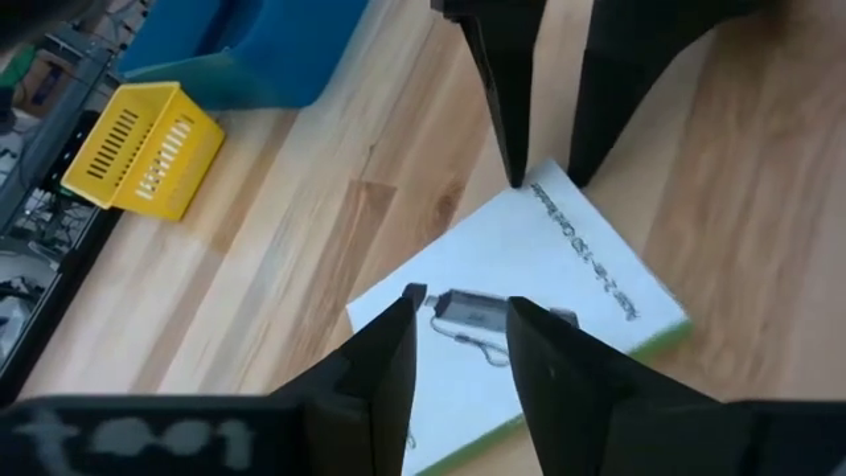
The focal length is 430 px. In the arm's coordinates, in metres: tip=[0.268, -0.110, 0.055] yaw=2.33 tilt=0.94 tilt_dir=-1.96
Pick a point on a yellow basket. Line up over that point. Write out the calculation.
Yellow basket: at (148, 151)
Spot straight below the gripper: (546, 366)
Offset right in the picture ≈ -0.279 m
Offset up in the picture ≈ 0.187 m
Picture right, in the arm's axes = (cos(yaw), sin(yaw)) = (cos(2.33), sin(2.33)) = (-0.688, 0.725)
Picture up, in the arm's axes = (-sin(yaw), cos(yaw)) = (-0.725, -0.688)
Move = offset right × picture right + offset up × picture up = -0.279 × (-0.688, 0.725) + 0.187 × (-0.725, -0.688) = (0.056, -0.331) m
New position = tip + move = (0.268, -0.110) + (0.056, -0.331) = (0.324, -0.441) m
Length of the move = √(0.056² + (-0.331)²) = 0.336 m
Already lined up (within 0.02 m)? 0.336 ≥ 0.02, so no
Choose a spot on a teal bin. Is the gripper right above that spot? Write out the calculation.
Teal bin: at (251, 52)
Spot straight below the gripper: (546, 366)
Offset right in the picture ≈ -0.148 m
Offset up in the picture ≈ 0.207 m
Picture right, in the arm's axes = (cos(yaw), sin(yaw)) = (cos(2.33), sin(2.33)) = (-0.688, 0.725)
Picture up, in the arm's axes = (-sin(yaw), cos(yaw)) = (-0.725, -0.688)
Move = offset right × picture right + offset up × picture up = -0.148 × (-0.688, 0.725) + 0.207 × (-0.725, -0.688) = (-0.048, -0.250) m
New position = tip + move = (0.268, -0.110) + (-0.048, -0.250) = (0.220, -0.360) m
Length of the move = √((-0.048)² + (-0.250)²) = 0.255 m
Lined up (within 0.02 m)? 0.255 ≥ 0.02, so no
